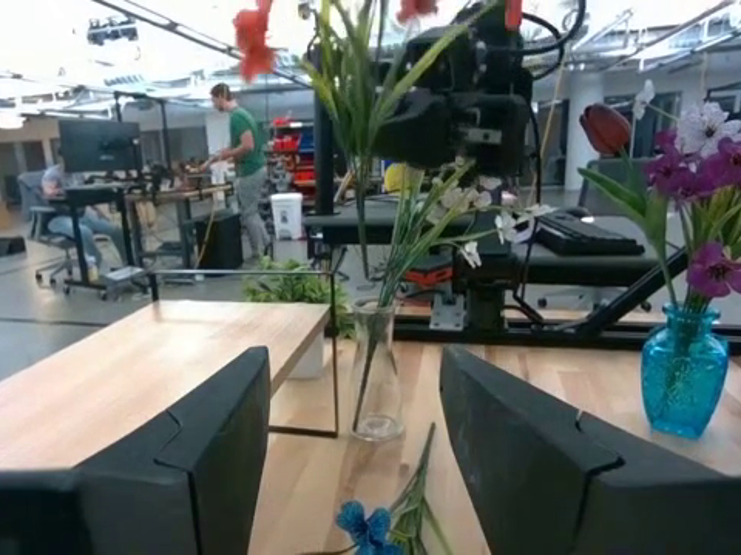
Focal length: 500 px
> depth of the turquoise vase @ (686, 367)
The depth is 19.2 inches.
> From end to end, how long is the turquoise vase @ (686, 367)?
close to 5.5 inches
